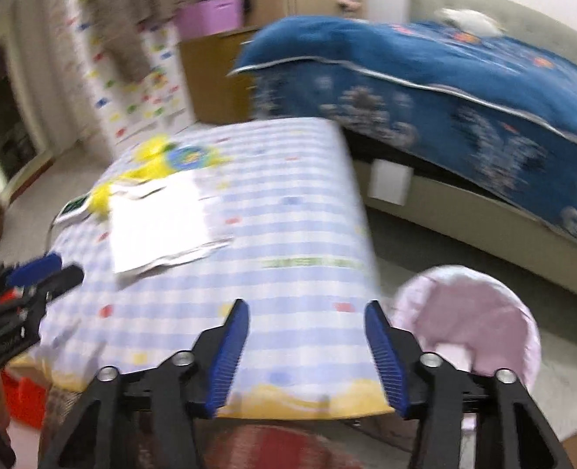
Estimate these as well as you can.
**What's the z-distance of point [257, 274] from the camera?
1) 44 centimetres
2) 24 centimetres
3) 79 centimetres**
2

**Relative to the camera, is point [259, 286] farther off than point [473, 284]?
1) No
2) Yes**
1

**i need the depth for point [323, 65]
1) 106 centimetres
2) 22 centimetres
3) 49 centimetres
4) 10 centimetres**
3

**depth from camera for point [195, 57]
1) 184 centimetres
2) 265 centimetres
3) 128 centimetres**
3

**Camera-to-point [80, 206] range?
1) 71 centimetres
2) 34 centimetres
3) 148 centimetres
4) 16 centimetres**
2

**the depth at point [508, 360]?
1) 30 centimetres
2) 66 centimetres**
1

